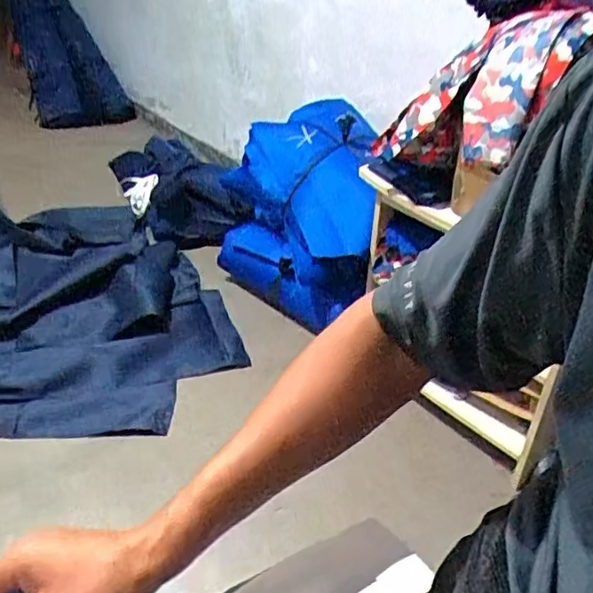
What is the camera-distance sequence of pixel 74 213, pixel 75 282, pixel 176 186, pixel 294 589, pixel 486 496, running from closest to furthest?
pixel 294 589, pixel 486 496, pixel 75 282, pixel 74 213, pixel 176 186

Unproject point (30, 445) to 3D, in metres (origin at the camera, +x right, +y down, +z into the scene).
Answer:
(-0.598, 0.334, 1.359)

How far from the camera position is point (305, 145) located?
1658 mm

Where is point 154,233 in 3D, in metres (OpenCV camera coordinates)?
(-0.475, -0.209, 2.016)

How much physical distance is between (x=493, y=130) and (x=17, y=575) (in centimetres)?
83.6

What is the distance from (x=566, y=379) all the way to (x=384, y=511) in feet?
3.383

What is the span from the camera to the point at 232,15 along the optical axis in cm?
222.7

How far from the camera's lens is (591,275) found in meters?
0.297

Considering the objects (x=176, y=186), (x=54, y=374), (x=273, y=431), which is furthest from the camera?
(x=176, y=186)

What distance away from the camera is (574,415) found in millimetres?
327

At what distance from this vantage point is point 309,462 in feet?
1.512

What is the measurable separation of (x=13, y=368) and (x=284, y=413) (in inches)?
47.80

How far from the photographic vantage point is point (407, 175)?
1200 mm

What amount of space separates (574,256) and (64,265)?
169.1cm

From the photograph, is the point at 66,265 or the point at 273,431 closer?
the point at 273,431

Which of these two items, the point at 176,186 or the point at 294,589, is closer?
the point at 294,589

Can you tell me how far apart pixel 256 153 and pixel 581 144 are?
146.1 cm

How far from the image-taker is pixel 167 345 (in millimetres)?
1657

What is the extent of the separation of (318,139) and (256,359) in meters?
0.613

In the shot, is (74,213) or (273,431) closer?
(273,431)

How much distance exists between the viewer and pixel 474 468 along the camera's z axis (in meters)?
1.295

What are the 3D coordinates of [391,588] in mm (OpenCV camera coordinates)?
(98, 299, 619)

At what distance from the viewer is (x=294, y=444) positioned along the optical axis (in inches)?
17.65
